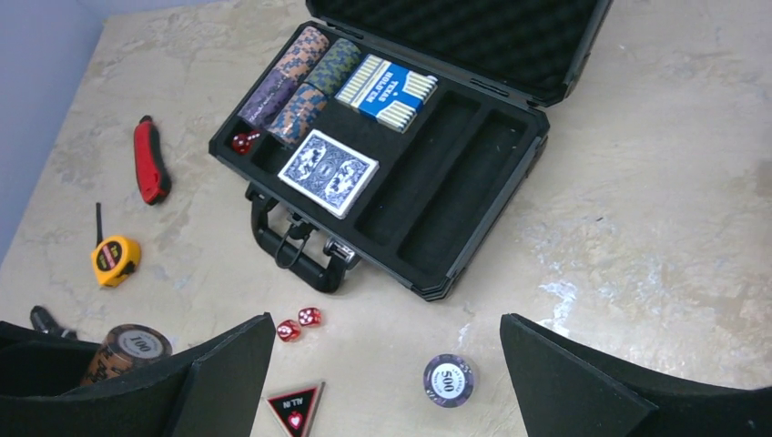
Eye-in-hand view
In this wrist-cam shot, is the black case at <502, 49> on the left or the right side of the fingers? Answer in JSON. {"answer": "right"}
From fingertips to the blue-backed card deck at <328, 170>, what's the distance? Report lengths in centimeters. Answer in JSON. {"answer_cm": 28.3}
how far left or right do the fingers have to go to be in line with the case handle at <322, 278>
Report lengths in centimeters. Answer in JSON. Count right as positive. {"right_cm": -6.7}
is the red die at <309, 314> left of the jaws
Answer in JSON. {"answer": true}
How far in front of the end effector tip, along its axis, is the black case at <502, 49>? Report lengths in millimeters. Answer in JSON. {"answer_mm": 315}
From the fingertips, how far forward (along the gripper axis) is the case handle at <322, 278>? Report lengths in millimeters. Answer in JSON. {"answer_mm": 180}
